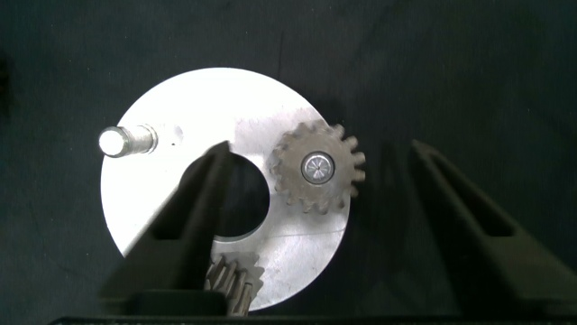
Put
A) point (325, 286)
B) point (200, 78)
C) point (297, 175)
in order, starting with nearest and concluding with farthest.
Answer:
point (297, 175), point (200, 78), point (325, 286)

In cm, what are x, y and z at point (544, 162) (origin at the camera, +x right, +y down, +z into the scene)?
(13.9, 0.0, 16.0)

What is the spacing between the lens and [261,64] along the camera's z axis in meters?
0.157

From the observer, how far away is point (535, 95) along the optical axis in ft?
0.510

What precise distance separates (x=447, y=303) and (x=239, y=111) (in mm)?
165

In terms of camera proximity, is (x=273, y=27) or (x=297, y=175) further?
(x=273, y=27)

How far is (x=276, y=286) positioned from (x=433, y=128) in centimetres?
12.4

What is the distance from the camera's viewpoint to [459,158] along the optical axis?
161 mm

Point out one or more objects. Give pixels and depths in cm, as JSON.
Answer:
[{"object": "flat round white disc", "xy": [198, 99], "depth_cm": 15.2}]

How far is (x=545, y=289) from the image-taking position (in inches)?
2.38

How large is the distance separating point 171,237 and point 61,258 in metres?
0.147

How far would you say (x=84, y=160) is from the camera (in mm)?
166

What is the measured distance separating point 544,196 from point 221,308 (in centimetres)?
18.8

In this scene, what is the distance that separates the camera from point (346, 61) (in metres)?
0.156

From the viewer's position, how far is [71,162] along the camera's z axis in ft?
0.546

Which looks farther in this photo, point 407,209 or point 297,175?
point 407,209

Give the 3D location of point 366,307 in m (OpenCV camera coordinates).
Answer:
(0.044, 0.086, 0.174)

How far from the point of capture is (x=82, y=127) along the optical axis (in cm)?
16.4
